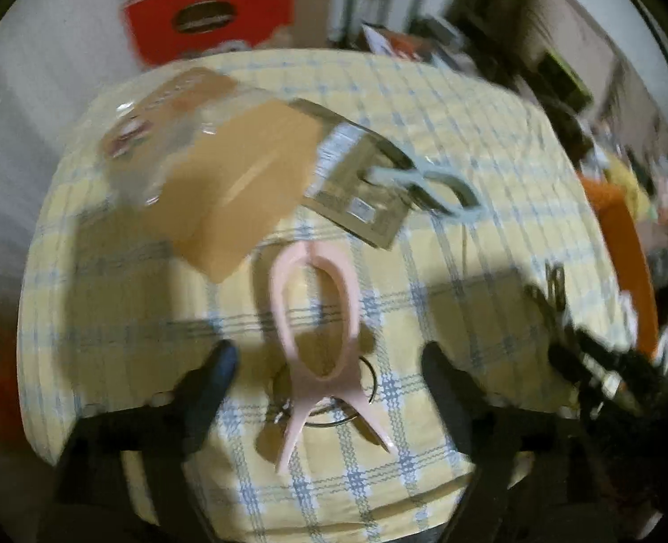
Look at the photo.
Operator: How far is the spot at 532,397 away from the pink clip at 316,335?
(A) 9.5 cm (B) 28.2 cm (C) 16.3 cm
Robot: C
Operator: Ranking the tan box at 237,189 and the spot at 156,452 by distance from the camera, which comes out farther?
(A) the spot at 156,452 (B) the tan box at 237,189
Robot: B
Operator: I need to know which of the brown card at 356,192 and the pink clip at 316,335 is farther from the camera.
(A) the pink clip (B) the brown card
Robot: B
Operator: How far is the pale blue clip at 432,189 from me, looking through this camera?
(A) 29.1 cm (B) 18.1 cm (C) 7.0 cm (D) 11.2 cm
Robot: B
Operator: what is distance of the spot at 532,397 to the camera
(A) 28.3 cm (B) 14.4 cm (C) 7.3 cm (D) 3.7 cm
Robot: B
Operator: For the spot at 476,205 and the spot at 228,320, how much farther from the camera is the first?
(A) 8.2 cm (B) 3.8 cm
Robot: B
